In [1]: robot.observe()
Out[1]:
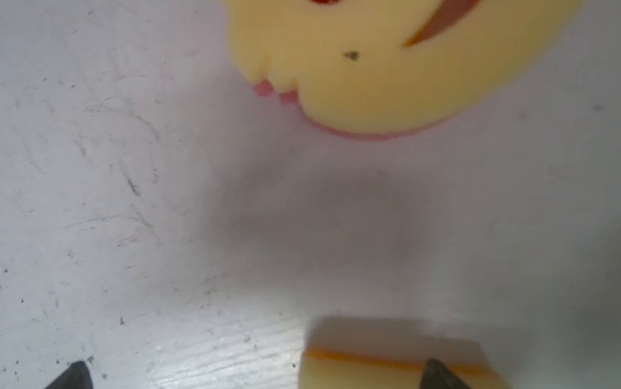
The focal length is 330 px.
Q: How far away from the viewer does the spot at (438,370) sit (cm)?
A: 9.5 centimetres
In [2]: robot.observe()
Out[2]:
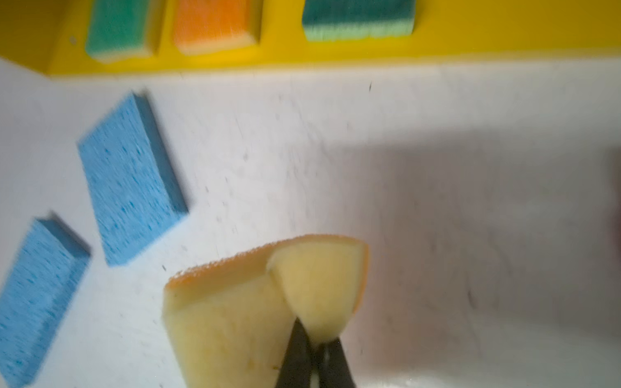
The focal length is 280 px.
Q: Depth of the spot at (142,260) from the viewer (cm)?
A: 23.8 centimetres
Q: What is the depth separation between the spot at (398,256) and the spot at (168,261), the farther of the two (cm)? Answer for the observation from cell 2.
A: 6.0 centimetres
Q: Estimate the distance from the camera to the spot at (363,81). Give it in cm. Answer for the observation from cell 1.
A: 9.9 centimetres
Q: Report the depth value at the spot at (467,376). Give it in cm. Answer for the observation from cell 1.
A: 12.8 centimetres
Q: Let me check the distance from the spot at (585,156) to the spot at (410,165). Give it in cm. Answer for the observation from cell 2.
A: 8.7 centimetres
